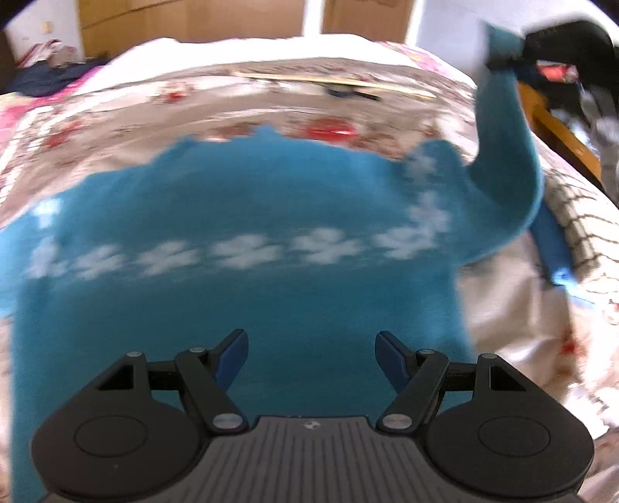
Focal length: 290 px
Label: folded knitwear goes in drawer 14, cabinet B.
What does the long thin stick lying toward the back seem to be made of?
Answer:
Wood, by the look of it
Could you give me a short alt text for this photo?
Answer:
A blue garment with a row of pale motifs lies spread on a floral cover in front of an open black gripper.
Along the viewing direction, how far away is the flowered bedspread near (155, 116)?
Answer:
16.1 inches
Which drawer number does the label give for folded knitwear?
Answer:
Drawer 14
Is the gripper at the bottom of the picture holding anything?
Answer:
No, its jaws are open and nothing is visible between them.
